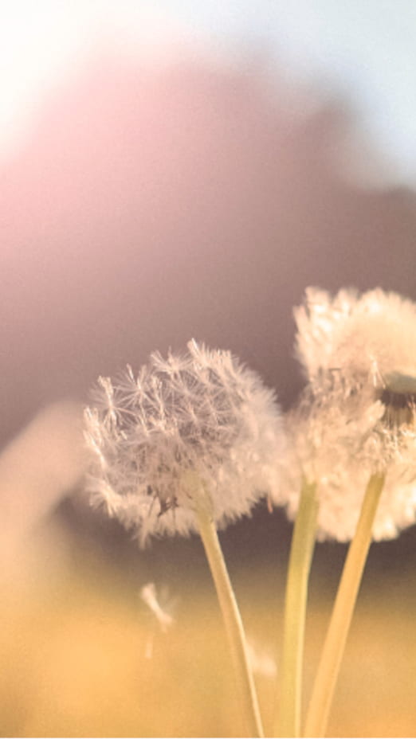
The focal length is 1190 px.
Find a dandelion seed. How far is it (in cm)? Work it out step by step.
Pixel: (182, 441)
Edge pixels: (88, 484), (273, 400)
Span in pixels = √((273 − 88)² + (484 − 400)²) = 203 px
Actual span ≈ 4.3 cm
Distance = focal length × actual span ÷ span in pixels = 1190 × 4.3 ÷ 203 = 25.2 cm
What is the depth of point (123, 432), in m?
0.249
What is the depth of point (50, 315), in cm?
28.7
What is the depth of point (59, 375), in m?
0.285
